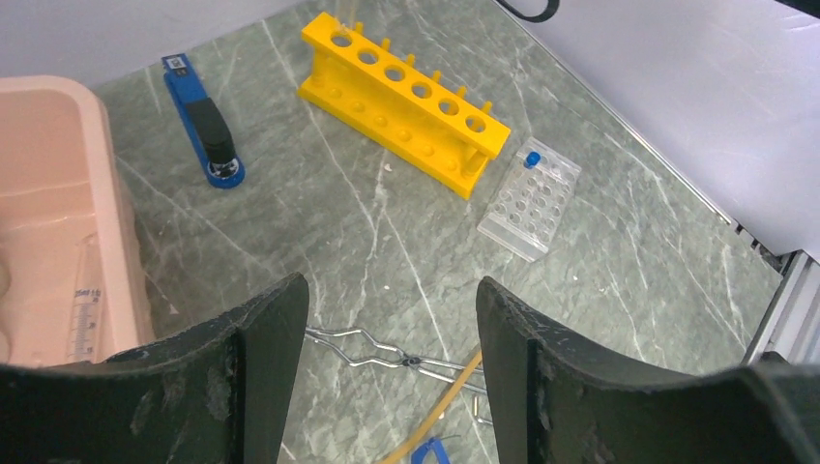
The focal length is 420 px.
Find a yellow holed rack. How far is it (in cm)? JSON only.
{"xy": [468, 139], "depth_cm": 41.3}
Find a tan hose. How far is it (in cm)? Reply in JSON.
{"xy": [417, 437], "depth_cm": 37.3}
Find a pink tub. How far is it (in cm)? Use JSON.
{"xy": [64, 203], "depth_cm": 35.9}
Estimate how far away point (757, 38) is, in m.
0.491
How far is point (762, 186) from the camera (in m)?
0.579
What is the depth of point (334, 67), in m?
0.474
